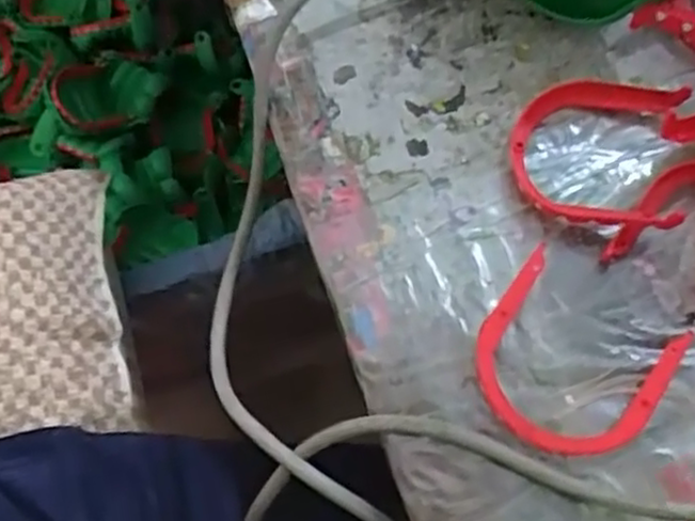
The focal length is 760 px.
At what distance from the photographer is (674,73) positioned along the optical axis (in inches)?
14.41

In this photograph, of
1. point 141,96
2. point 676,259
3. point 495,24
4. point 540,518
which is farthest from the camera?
point 141,96

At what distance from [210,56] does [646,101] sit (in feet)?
2.23

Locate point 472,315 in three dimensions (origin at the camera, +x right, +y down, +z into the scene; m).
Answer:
(0.055, 0.024, 0.332)

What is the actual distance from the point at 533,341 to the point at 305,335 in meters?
0.46

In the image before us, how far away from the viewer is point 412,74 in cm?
37.3

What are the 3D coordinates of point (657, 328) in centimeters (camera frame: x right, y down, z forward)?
(13.3, 2.9, 32.2)

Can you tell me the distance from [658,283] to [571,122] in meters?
0.09

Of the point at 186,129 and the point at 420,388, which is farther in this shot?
the point at 186,129

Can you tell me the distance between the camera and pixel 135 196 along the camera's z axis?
2.624ft

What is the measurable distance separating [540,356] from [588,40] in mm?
163

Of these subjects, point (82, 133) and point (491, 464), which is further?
point (82, 133)

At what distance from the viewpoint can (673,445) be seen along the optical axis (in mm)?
304

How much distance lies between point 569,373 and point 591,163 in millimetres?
101

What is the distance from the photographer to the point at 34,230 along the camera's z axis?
0.54m

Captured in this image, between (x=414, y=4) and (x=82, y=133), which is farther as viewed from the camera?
(x=82, y=133)

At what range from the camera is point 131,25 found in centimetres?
88.4

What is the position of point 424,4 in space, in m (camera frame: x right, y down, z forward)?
(0.039, -0.130, 0.386)

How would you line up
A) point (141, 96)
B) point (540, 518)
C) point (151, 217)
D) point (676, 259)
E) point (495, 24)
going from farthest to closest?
point (141, 96)
point (151, 217)
point (495, 24)
point (676, 259)
point (540, 518)

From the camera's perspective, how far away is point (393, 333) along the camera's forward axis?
0.33 metres

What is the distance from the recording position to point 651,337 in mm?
321

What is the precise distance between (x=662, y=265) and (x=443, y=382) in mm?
111

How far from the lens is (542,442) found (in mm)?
304
